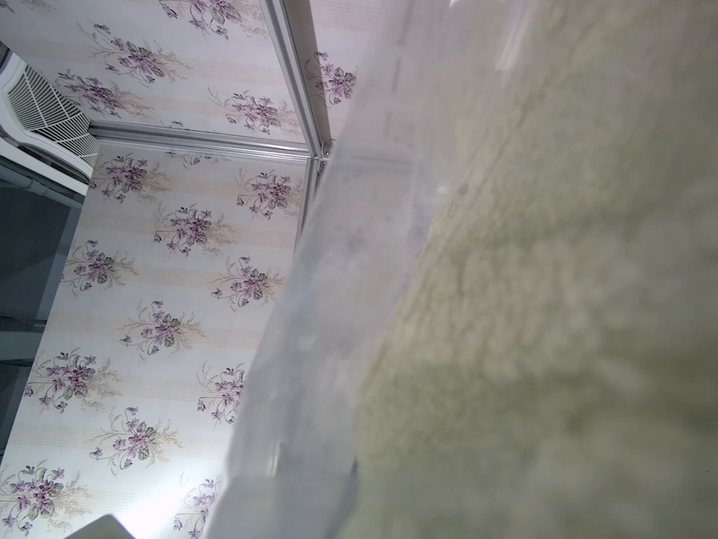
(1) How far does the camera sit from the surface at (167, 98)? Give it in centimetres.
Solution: The depth is 68.9 centimetres.
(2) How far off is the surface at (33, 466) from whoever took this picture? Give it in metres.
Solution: Estimated at 0.671 metres.
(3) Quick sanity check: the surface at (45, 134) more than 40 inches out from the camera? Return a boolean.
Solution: true
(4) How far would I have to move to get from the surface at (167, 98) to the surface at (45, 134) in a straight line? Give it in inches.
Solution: Roughly 66.1 inches in a straight line.
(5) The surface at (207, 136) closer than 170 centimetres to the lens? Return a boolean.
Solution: true
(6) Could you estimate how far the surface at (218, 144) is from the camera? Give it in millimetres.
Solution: Close to 782 millimetres.
